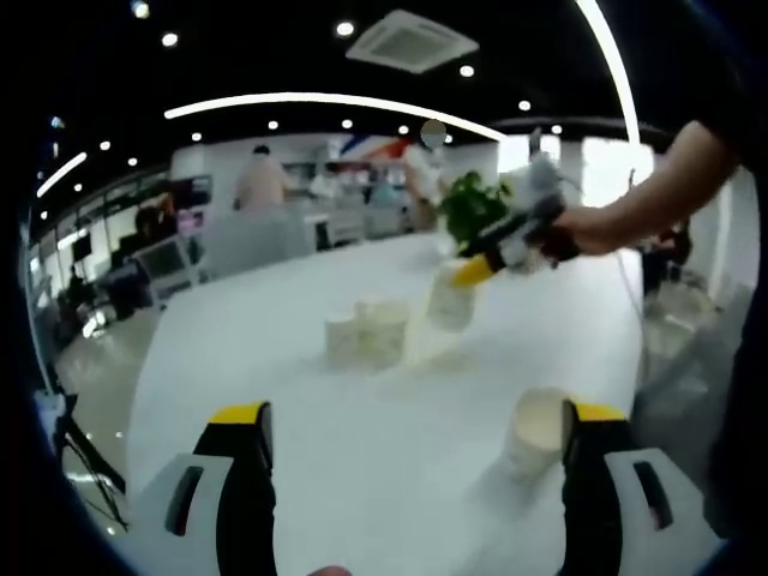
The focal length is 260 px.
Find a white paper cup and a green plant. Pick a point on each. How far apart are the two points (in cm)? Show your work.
White paper cup: at (342, 347), depth ≈ 37.0 cm
Green plant: at (473, 204), depth ≈ 74.1 cm
Difference in the image plane ≈ 46.3 cm
Depth difference = 74.1 − 37.0 = 37.1 cm
Total distance = √(difference in the image plane² + depth difference²) = √(46.3² + 37.1²) = 59.3 cm
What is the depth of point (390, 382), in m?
0.360
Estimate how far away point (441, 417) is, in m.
0.296
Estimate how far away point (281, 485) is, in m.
0.190
